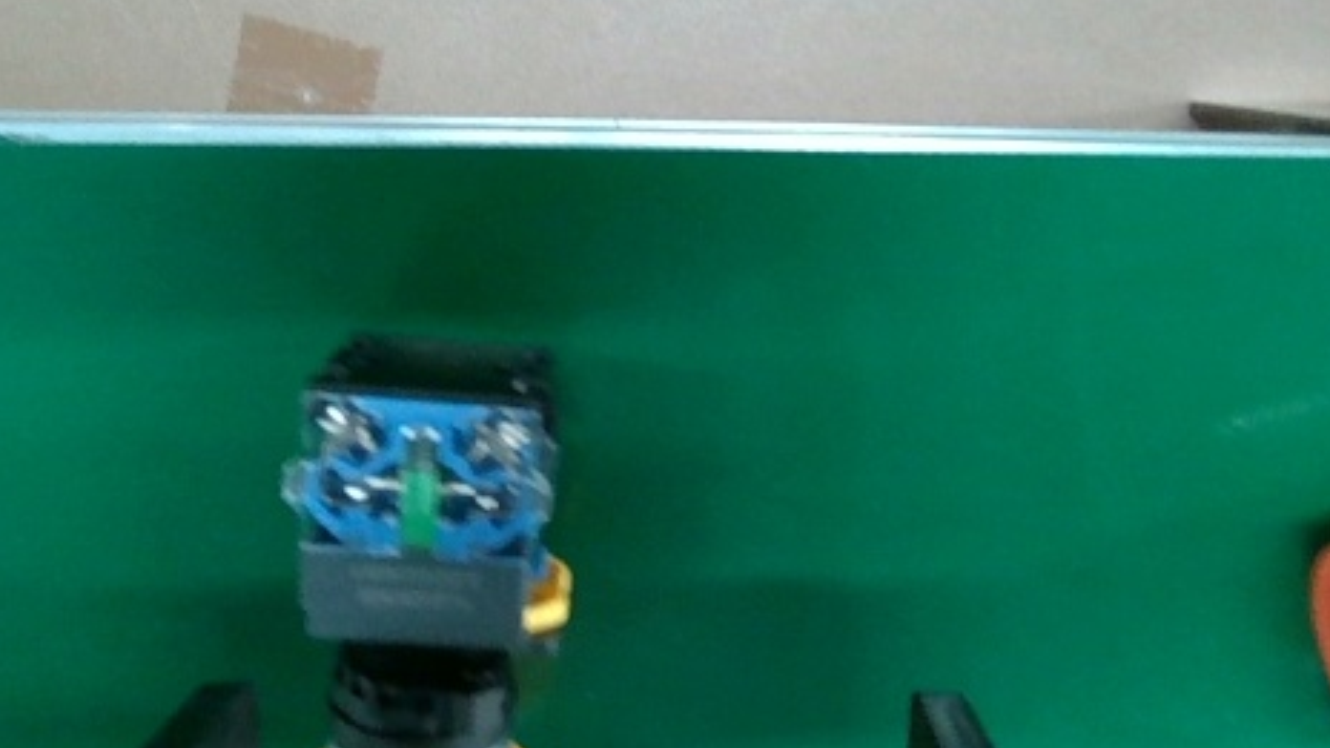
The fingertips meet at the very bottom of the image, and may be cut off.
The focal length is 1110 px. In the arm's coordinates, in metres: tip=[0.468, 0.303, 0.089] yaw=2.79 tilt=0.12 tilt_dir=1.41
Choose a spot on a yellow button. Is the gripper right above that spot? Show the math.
Yellow button: at (417, 611)
Going straight down, the gripper lands at: (597, 637)
Offset right in the picture ≈ -0.023 m
Offset up in the picture ≈ 0.026 m
Picture right, in the arm's axes = (cos(yaw), sin(yaw)) = (cos(2.79), sin(2.79)) = (-0.939, 0.344)
Picture up, in the arm's axes = (-sin(yaw), cos(yaw)) = (-0.344, -0.939)
Move = offset right × picture right + offset up × picture up = -0.023 × (-0.939, 0.344) + 0.026 × (-0.344, -0.939) = (0.013, -0.032) m
Goal = tip + move = (0.468, 0.303) + (0.013, -0.032) = (0.481, 0.271) m
Distance to move = √(0.013² + (-0.032)²) = 0.035 m
Lined up (within 0.02 m)? 0.035 ≥ 0.02, so no
